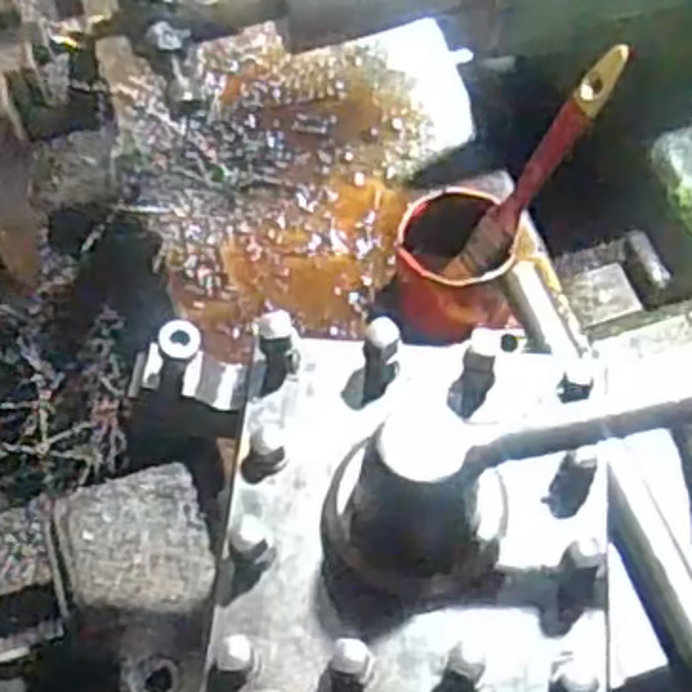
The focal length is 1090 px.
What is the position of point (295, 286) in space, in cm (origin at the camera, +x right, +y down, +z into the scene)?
(-2.8, -3.4, 62.5)

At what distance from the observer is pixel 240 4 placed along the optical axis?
54.2cm

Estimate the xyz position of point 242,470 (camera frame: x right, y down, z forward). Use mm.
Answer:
(-38, 45, 402)

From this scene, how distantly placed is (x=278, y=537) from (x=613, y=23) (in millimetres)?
351

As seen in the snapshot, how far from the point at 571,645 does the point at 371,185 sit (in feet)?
1.163

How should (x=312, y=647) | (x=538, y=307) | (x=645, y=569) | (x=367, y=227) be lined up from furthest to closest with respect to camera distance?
(x=367, y=227) > (x=538, y=307) > (x=645, y=569) > (x=312, y=647)

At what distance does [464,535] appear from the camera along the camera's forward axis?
0.371m

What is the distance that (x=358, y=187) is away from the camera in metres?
0.657

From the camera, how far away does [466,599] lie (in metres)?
0.377

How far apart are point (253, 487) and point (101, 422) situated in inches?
14.58

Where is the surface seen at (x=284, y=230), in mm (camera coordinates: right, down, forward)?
(-36, -67, 643)

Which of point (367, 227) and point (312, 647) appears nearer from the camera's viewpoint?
point (312, 647)

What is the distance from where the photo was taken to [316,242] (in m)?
0.639

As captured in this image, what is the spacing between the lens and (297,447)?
40.8 centimetres

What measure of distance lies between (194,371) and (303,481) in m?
0.072

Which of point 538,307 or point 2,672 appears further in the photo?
point 2,672

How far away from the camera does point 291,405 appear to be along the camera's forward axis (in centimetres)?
41.6

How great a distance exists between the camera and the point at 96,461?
74.7cm

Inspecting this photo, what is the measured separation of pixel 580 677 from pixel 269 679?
10.5 cm

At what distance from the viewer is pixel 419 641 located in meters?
0.373

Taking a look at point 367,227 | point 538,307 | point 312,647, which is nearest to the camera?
point 312,647

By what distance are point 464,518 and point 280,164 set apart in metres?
0.349

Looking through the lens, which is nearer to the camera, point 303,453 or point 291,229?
point 303,453
